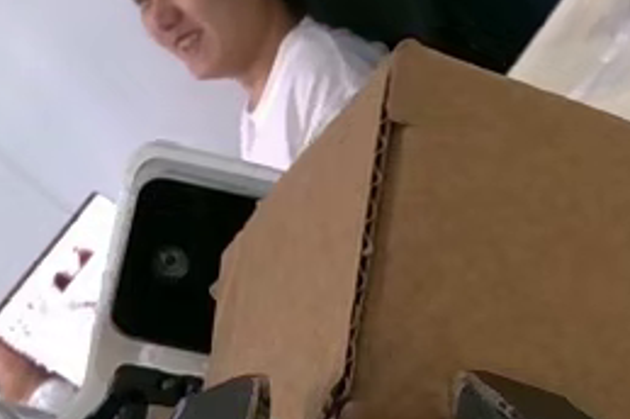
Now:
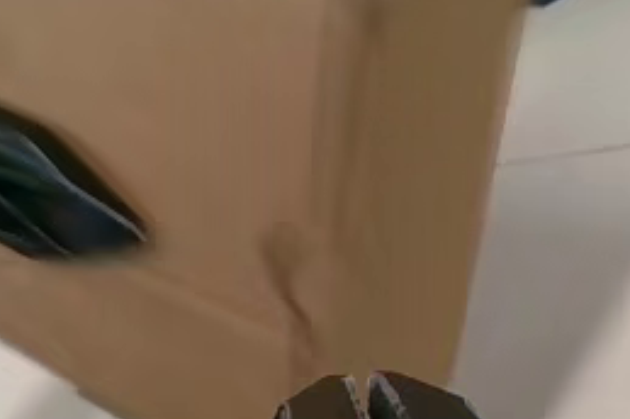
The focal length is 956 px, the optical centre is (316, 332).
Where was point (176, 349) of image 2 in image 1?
out of view
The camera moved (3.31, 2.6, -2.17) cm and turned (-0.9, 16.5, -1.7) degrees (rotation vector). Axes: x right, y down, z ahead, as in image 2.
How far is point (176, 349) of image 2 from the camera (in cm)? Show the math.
In image 1: out of view, so can't triangulate
Depth ≈ 17.5 cm
